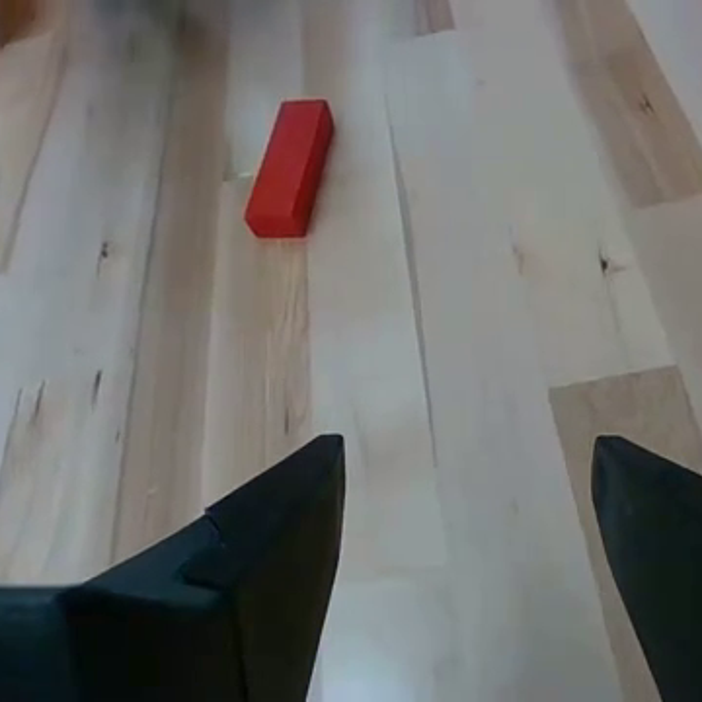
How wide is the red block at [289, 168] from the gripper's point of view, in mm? I'd say 29 mm.
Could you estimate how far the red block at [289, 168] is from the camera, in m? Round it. Approximately 0.29 m.
